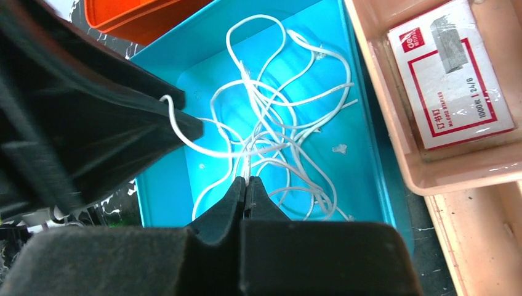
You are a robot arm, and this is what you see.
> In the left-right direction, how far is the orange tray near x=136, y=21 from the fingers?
93 millimetres to the left to line up with the orange tray near x=136, y=21.
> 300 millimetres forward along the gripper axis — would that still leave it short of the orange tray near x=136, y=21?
No
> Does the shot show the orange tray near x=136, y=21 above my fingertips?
Yes.
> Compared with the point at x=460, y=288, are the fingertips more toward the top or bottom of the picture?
The fingertips are nearer the top of the picture than the point at x=460, y=288.
